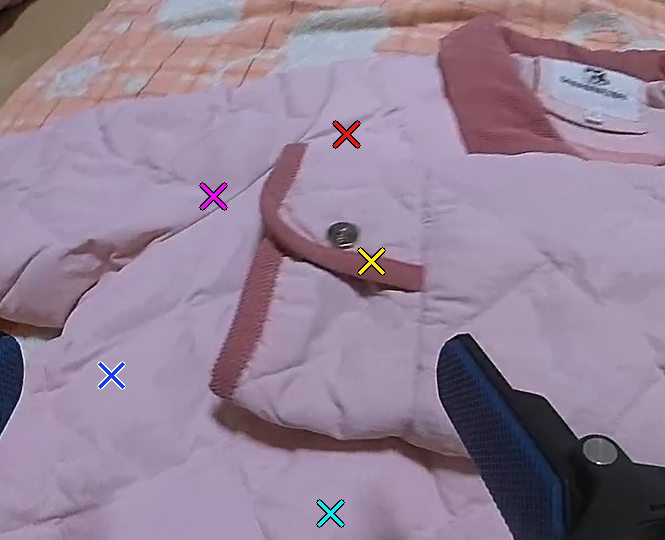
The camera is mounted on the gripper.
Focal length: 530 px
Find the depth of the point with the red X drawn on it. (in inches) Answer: approx. 12.0 inches
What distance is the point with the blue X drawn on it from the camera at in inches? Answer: approx. 8.3 inches
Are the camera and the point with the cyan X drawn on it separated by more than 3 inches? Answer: yes
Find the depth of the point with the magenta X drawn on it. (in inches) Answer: approx. 10.9 inches
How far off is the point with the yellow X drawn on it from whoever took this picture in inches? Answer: approx. 8.7 inches
